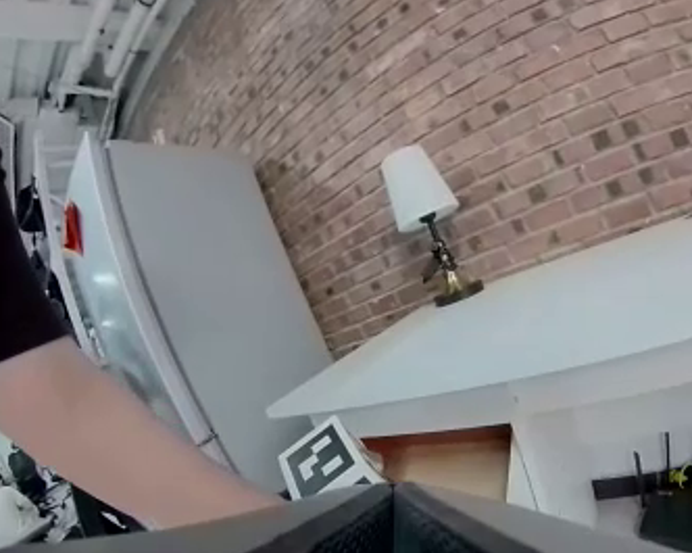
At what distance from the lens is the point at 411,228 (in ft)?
2.557

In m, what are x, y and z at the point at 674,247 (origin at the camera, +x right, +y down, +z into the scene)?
(0.486, -0.065, 0.325)

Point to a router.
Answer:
(690,516)

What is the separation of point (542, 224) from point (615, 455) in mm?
674

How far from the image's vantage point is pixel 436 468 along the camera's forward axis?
458 mm

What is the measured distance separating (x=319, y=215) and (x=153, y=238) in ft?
1.754

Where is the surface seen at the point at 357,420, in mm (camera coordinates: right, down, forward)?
(13, 200, 406)

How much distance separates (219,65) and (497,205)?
1.340m

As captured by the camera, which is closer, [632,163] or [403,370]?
[403,370]

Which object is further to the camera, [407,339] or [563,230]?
[563,230]

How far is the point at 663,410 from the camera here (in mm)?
491

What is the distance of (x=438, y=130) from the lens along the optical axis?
0.815 m

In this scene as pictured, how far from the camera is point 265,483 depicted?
738 mm

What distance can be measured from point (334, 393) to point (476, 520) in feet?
1.205

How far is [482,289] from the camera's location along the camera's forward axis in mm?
717

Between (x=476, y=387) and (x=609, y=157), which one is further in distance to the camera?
(x=609, y=157)

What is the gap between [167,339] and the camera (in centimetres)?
72.2

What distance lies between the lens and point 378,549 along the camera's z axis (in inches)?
2.89
